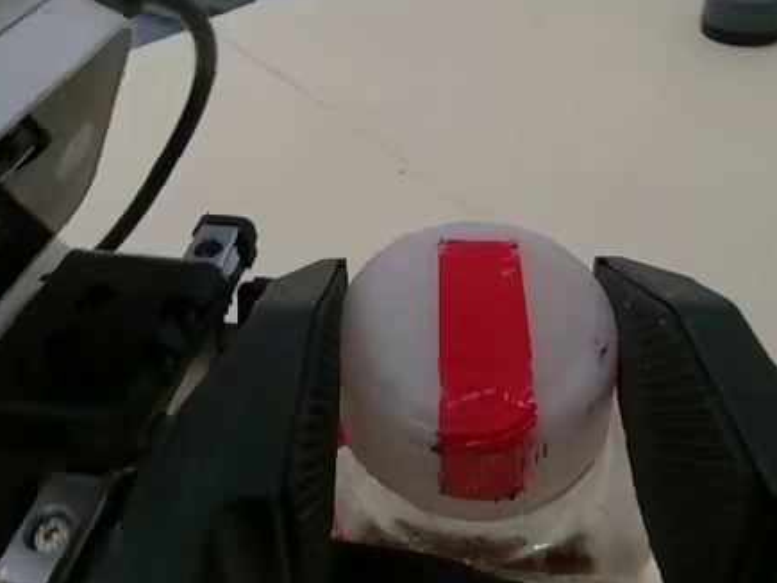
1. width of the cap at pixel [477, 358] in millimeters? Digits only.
34
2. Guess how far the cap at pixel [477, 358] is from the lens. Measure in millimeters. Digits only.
84
